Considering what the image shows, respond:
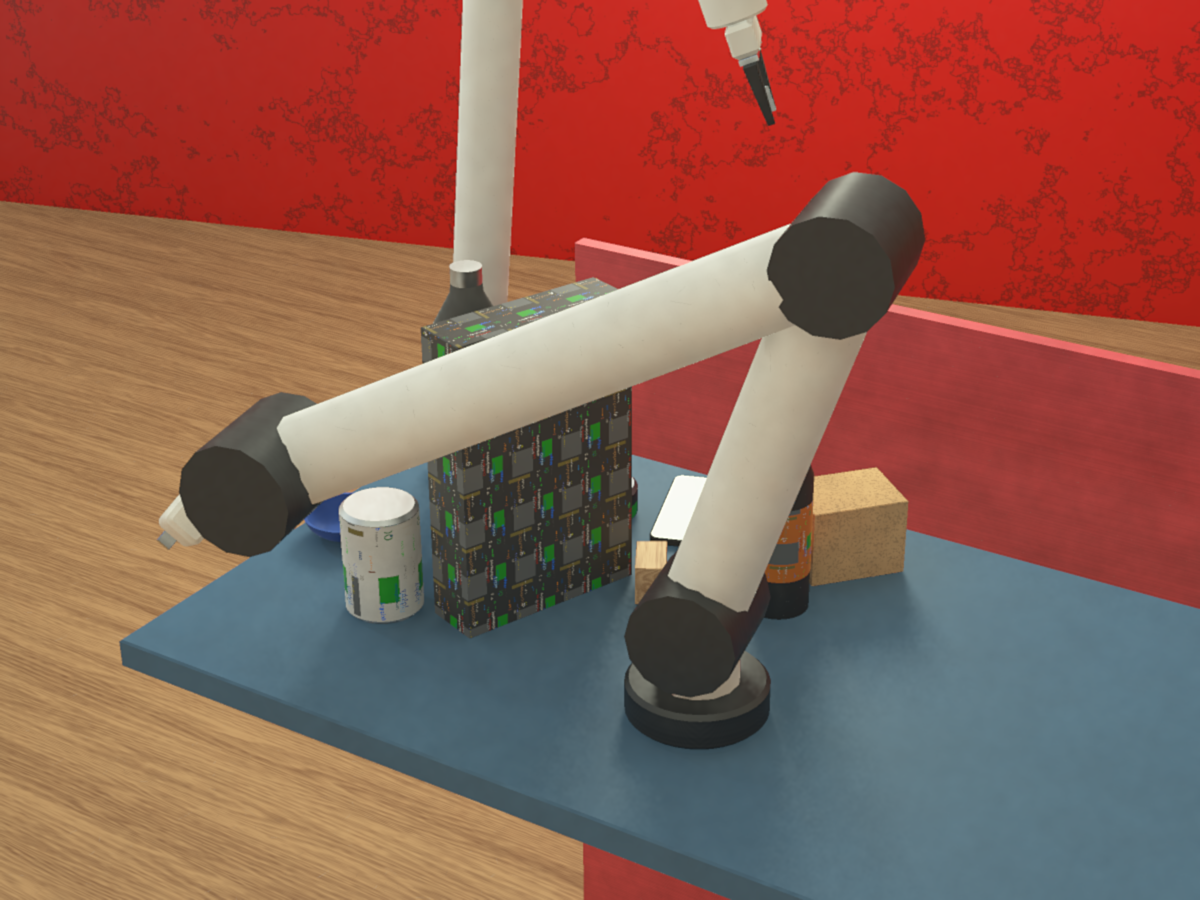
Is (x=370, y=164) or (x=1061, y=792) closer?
(x=1061, y=792)

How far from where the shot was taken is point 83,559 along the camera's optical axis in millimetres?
3845

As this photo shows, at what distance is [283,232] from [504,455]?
3.762 metres

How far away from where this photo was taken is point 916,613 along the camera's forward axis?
6.218ft

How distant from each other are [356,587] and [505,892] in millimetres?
1203

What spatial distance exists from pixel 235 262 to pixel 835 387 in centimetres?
388.3

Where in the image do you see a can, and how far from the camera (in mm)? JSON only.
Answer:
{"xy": [382, 555], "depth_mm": 1848}

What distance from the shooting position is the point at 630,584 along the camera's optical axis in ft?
6.388

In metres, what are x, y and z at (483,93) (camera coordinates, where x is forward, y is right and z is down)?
(1.975, -0.114, -0.350)

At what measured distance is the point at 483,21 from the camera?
1944 mm

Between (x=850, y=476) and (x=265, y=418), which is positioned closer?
(x=265, y=418)

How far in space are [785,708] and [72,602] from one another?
2.254 meters

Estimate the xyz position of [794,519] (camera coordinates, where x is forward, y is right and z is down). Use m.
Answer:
(1.841, 0.178, 0.064)

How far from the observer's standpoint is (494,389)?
1537mm

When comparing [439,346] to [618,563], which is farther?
[618,563]

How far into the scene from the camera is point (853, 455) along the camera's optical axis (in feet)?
7.610

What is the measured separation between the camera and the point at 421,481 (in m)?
2.144

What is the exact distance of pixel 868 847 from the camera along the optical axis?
158.0 cm
